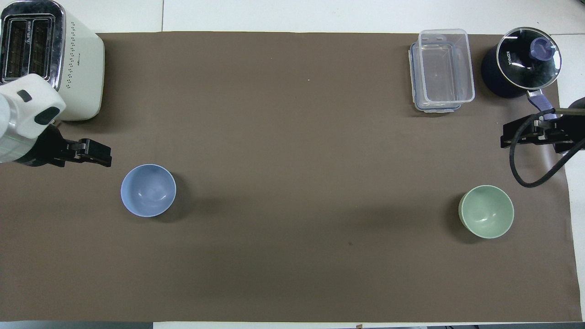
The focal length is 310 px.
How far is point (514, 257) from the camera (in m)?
0.829
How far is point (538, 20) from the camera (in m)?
0.912
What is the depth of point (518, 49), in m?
0.873
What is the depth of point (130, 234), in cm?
83.8
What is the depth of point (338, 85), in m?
0.884
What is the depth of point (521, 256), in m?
0.829
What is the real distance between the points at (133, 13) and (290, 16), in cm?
45.9
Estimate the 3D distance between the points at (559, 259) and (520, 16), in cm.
69.0
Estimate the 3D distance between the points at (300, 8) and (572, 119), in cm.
73.3
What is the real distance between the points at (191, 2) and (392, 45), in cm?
59.8
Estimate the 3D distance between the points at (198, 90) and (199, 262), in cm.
47.4
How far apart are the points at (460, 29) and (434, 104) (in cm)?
23.5
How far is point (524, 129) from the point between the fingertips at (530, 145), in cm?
11.2
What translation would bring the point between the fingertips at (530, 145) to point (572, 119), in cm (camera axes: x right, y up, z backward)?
-4.0, 2.5, 12.4
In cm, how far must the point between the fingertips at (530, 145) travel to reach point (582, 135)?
13.6
